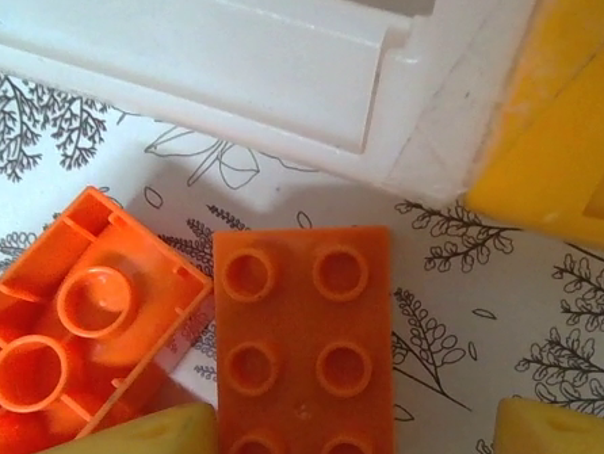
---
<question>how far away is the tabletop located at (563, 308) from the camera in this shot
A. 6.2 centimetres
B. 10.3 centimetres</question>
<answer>B</answer>
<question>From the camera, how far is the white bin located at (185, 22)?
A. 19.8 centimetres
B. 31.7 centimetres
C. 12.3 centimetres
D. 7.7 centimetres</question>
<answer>D</answer>
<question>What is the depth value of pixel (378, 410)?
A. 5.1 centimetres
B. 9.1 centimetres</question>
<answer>B</answer>
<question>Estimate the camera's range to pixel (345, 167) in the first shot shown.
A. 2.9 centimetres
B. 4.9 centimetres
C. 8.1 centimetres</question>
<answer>C</answer>
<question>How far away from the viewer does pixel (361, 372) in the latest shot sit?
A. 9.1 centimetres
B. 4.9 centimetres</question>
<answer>A</answer>
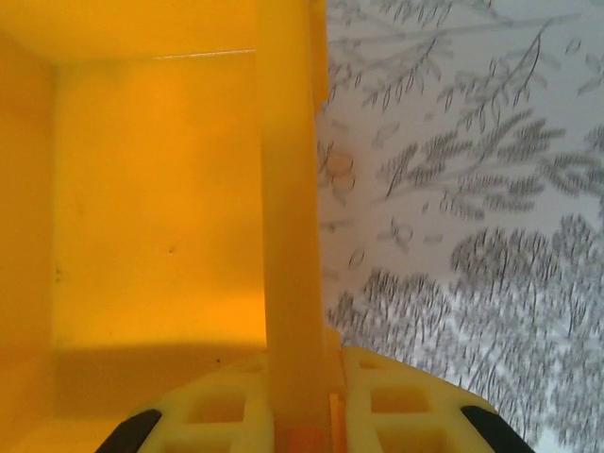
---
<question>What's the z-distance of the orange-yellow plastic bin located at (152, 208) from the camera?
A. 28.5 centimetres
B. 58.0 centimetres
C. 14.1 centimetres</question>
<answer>C</answer>
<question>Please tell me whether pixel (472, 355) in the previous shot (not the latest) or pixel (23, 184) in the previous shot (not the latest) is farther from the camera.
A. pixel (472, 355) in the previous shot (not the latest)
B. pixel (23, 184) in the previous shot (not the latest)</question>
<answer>B</answer>
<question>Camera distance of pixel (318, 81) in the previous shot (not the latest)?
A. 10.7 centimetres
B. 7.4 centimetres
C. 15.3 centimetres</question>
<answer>B</answer>
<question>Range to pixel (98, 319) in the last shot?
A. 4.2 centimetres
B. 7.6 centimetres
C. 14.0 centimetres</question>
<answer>C</answer>
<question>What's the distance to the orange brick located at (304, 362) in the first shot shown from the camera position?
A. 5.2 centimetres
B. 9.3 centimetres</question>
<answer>B</answer>
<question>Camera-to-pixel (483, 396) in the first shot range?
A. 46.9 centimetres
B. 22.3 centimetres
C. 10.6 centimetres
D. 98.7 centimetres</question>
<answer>C</answer>
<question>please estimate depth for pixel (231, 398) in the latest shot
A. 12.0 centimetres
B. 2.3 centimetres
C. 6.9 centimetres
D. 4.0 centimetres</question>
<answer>C</answer>
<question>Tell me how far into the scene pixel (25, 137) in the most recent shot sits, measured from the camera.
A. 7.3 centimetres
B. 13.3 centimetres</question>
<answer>B</answer>
